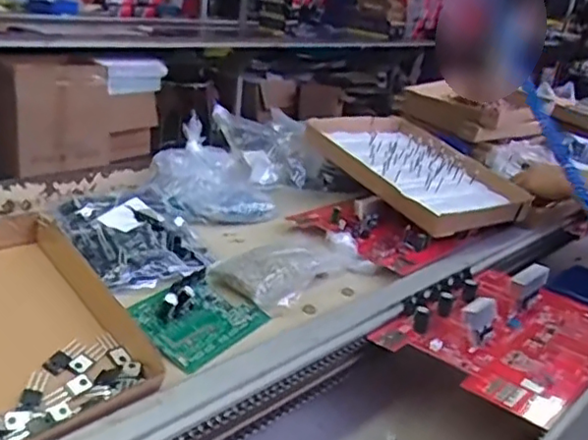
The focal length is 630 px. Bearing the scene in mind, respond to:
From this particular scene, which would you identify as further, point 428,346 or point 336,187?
point 336,187

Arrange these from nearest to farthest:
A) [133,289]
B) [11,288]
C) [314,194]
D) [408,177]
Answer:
[11,288]
[133,289]
[408,177]
[314,194]

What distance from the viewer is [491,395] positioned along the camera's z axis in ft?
1.962

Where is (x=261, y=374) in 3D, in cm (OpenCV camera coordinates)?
(-3.0, 14.1, 57.3)

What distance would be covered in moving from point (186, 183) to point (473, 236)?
430mm

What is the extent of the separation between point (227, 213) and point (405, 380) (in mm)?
332

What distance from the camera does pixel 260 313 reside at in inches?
27.37

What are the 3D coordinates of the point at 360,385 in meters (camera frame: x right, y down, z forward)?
(0.076, 0.191, 0.725)

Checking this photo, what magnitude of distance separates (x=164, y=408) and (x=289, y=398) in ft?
0.423

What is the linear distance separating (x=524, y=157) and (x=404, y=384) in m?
0.672

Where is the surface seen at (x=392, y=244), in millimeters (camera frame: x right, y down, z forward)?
(136, 33, 864)

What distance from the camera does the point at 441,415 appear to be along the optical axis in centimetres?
71.8

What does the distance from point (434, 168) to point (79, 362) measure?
67.7 centimetres

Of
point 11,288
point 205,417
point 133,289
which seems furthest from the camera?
point 133,289

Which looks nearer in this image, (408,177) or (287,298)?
(287,298)

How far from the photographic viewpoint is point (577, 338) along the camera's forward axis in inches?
28.36

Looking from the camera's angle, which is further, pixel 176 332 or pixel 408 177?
pixel 408 177

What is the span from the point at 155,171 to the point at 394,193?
1.167 feet

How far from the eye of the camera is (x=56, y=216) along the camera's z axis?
805mm

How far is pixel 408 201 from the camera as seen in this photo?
89.9 cm

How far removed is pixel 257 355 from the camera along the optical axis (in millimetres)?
603

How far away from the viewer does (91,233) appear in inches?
29.67

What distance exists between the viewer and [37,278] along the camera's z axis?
635 millimetres
